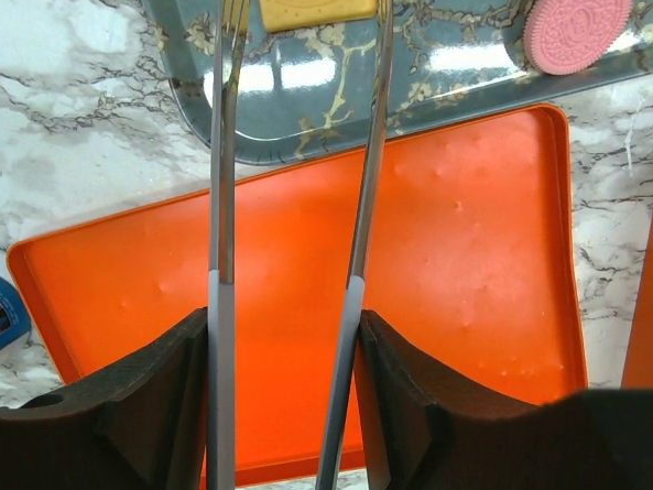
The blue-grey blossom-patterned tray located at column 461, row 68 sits 160 mm from the gripper's fingertips.
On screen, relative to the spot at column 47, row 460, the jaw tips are higher.
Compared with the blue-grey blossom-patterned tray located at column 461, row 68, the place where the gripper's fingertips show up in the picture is lower.
